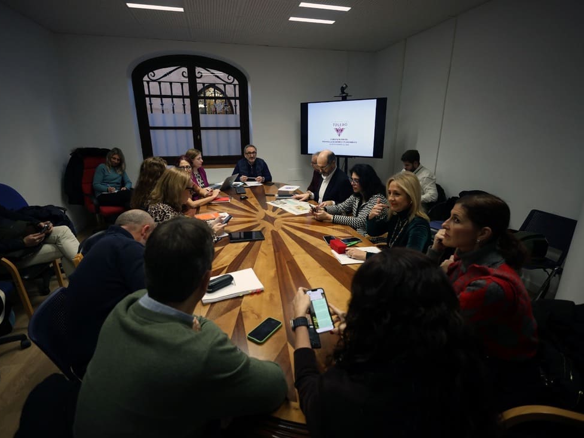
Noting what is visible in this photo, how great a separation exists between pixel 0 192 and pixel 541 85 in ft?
17.6

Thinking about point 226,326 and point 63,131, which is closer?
point 226,326

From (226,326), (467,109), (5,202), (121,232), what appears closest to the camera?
(226,326)

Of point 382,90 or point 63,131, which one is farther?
point 382,90

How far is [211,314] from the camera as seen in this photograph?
4.30 ft

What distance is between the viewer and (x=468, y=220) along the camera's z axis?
1319 mm

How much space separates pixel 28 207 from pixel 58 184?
1451 mm

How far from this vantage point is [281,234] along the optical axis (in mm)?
2283

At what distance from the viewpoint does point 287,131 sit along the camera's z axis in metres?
5.65

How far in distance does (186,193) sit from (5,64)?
2.91 meters

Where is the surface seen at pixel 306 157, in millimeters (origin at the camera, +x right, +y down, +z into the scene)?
(300, -1228, 5924)

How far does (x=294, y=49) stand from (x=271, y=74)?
600mm

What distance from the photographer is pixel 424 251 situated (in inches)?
83.1

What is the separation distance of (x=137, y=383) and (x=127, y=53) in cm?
543

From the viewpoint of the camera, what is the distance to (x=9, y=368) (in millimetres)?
2062

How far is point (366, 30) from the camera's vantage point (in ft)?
13.9

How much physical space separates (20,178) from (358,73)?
18.0 feet

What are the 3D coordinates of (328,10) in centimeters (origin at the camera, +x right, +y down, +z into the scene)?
(43, -245, 348)

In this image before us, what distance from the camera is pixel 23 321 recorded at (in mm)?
2526

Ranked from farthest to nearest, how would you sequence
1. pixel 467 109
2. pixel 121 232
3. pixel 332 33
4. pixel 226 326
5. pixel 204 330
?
1. pixel 332 33
2. pixel 467 109
3. pixel 121 232
4. pixel 226 326
5. pixel 204 330

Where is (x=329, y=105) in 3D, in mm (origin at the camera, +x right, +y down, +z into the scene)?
(650, -1954, 5105)

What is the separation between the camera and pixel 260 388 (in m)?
0.83
